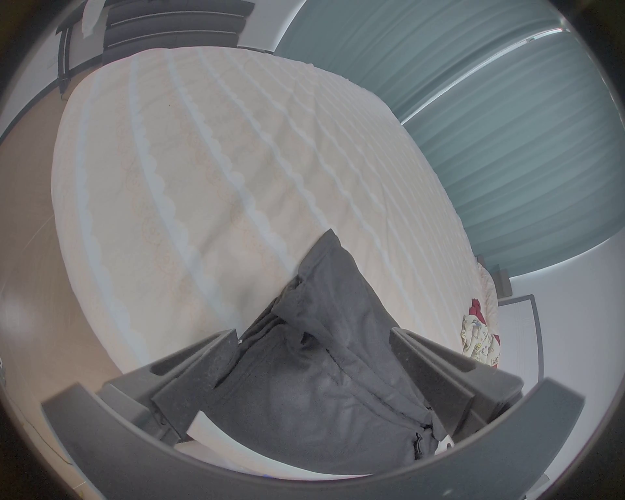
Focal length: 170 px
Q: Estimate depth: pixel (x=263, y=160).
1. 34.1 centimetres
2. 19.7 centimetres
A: 2
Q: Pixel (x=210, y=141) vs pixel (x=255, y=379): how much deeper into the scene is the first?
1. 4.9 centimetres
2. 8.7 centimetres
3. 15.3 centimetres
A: 1
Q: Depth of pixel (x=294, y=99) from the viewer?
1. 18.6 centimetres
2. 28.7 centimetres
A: 2
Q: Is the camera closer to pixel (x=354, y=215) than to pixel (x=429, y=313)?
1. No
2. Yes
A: 2
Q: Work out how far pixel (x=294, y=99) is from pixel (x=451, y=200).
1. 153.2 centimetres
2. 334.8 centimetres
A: 1
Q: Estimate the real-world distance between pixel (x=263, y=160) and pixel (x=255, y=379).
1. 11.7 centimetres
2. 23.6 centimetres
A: 2
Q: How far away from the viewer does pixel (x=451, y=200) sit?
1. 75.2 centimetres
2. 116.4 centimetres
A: 2
